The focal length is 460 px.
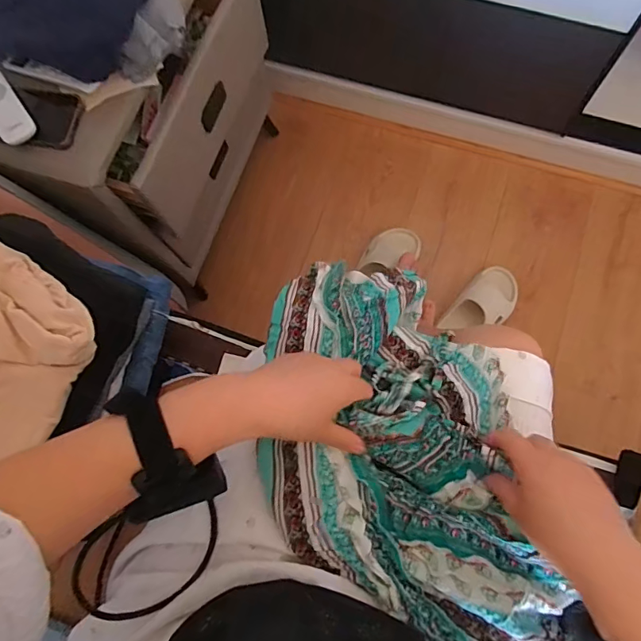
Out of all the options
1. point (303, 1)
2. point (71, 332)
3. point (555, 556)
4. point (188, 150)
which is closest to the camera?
point (555, 556)

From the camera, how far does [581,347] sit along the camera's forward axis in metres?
0.96

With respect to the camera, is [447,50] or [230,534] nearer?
[230,534]

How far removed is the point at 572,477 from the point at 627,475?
0.640 feet

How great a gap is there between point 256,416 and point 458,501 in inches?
7.67

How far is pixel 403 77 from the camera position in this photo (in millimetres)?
1065

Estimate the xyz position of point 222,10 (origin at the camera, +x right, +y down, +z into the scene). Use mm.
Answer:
(-138, -443, 674)

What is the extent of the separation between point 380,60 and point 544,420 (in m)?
0.92

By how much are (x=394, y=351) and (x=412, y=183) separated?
0.71 meters

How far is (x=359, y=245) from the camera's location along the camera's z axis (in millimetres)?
1037

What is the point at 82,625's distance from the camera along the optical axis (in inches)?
15.45

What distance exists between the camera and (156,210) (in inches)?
26.47

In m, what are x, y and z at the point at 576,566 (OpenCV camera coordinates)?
(0.164, 0.157, 0.287)

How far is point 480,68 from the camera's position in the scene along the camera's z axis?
3.326 ft

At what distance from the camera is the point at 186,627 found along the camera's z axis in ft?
1.11

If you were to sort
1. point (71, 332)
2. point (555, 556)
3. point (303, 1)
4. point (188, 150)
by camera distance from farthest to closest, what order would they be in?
point (303, 1), point (188, 150), point (71, 332), point (555, 556)

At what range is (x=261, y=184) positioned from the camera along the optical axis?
1.09m

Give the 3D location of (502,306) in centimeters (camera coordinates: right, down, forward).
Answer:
(37.8, -2.9, 93.9)

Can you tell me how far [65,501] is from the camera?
0.28 meters

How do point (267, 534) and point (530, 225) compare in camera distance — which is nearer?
point (267, 534)

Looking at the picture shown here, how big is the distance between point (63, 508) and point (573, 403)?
94.3 centimetres

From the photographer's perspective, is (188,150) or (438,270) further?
(438,270)

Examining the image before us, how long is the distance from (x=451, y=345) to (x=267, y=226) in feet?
2.24
